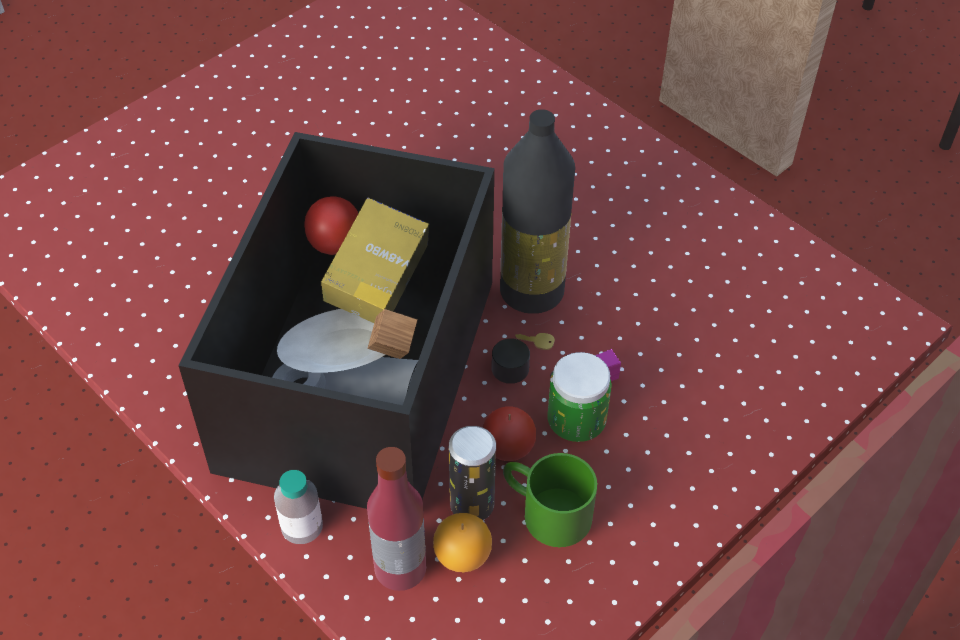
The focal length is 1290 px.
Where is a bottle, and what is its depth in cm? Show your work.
Position in the image: (396, 524)
Edges: (368, 521), (423, 516)
Size in the image = √((423 - 368)² + (521 - 516)²) = 55 px
Physical size ≈ 5.8 cm
Distance from the camera = focal length · physical size / size in the image = 1290 · 5.8 / 55 = 136.0 cm
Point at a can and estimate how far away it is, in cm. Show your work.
Position in the image: (472, 471)
Edges: (449, 473), (494, 473)
Size in the image = 494 - 449 = 45 px
Physical size ≈ 5.1 cm
Distance from the camera = focal length · physical size / size in the image = 1290 · 5.1 / 45 = 146.2 cm
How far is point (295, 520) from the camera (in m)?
1.46
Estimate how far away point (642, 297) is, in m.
1.74
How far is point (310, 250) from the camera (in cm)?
175.9
